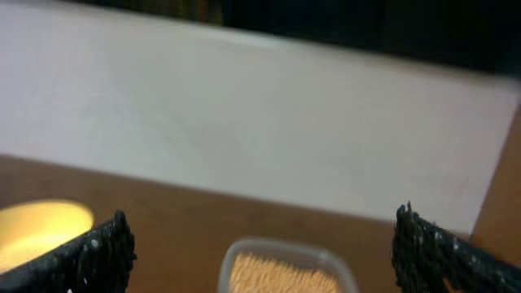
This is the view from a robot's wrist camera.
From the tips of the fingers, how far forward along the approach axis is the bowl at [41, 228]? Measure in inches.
7.1 in
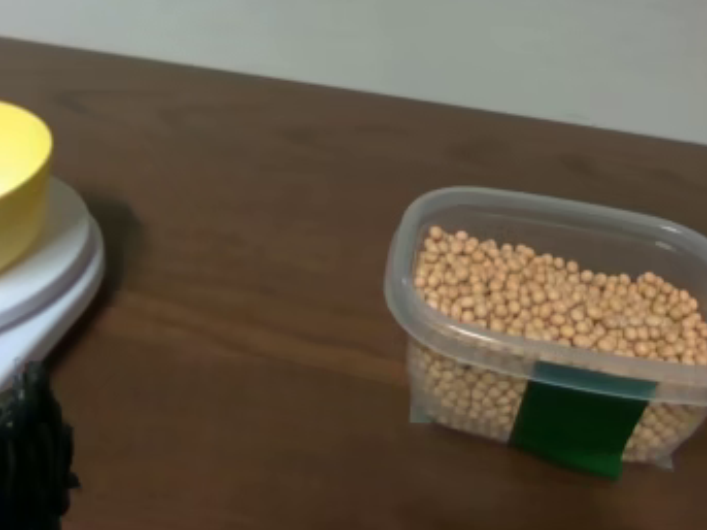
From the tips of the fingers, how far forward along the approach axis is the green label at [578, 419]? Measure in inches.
5.2 in
